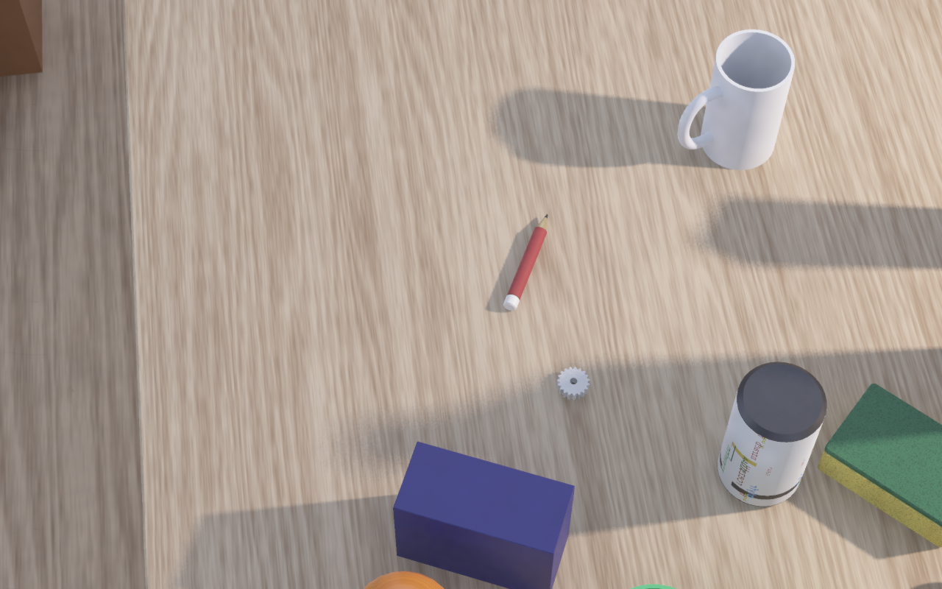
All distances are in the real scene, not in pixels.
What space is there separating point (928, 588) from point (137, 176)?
0.74 m

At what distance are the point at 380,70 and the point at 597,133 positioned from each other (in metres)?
0.21

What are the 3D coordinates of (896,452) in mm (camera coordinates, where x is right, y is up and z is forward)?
(329, -122, 1371)

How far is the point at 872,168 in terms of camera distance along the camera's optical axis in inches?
61.22

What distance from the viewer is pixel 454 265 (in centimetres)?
150.2

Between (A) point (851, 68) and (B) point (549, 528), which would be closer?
(B) point (549, 528)

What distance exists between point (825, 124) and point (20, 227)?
1203 millimetres

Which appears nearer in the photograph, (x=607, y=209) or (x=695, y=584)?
(x=695, y=584)

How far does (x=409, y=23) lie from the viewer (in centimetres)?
163.6

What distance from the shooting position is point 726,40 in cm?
148.5

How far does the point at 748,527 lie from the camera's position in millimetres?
1379

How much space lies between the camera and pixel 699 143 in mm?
1530

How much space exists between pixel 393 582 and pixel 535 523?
11.1 cm

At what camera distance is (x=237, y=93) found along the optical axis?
159.4 centimetres

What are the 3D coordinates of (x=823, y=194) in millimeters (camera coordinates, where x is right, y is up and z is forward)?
(305, 87, 1541)

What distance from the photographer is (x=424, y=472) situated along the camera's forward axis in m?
1.30

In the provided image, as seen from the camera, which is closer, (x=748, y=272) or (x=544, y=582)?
(x=544, y=582)
